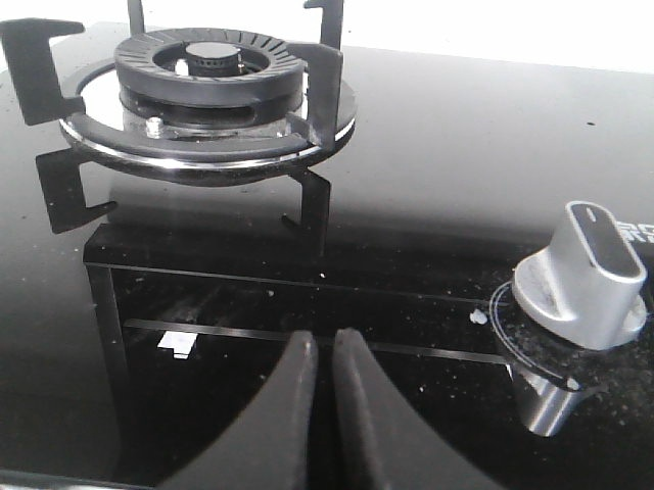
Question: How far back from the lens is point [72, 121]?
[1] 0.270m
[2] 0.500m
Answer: 1

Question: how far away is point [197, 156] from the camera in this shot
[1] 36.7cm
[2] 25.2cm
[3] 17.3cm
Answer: 2

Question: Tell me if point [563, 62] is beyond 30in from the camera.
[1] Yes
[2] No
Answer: 2

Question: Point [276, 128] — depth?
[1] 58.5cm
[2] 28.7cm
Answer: 2

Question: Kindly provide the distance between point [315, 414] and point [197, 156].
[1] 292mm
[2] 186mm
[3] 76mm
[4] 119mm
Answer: 2

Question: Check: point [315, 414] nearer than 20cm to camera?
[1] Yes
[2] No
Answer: 1

